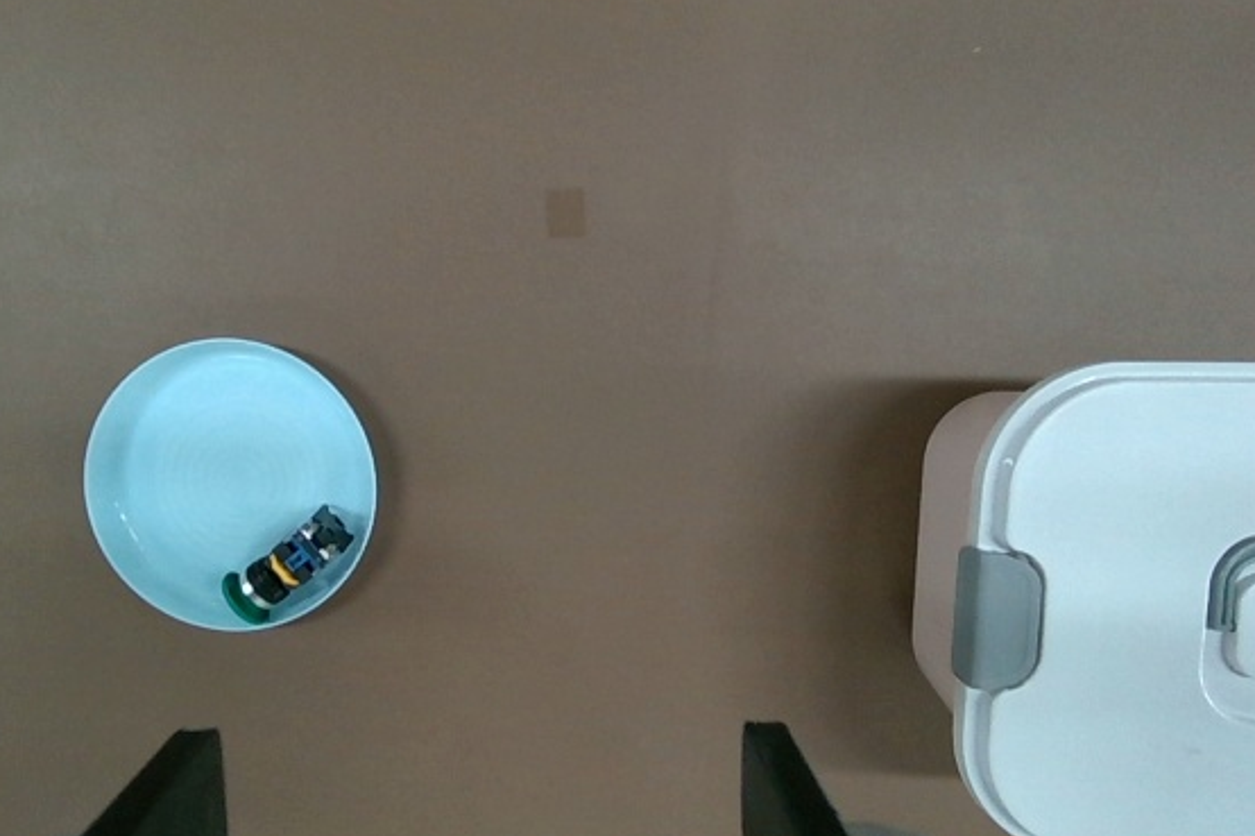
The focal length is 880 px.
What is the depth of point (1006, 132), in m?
0.530
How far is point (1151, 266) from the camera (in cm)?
53.4
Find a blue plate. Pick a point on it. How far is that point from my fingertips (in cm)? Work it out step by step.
Where the fingertips would meet: at (488, 740), depth ≈ 16.4 cm
Blue plate: at (223, 442), depth ≈ 56.3 cm
Forward = object depth − fingertip depth = 56.3 − 16.4 = 39.9 cm
Right of the fingertips ≈ -19.5 cm
Down from the fingertips ≈ -4.0 cm
Total distance = √(forward² + right² + down²) = √(39.9² + (-19.5)² + (-4.0)²) = 44.6 cm
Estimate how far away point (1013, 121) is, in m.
0.529
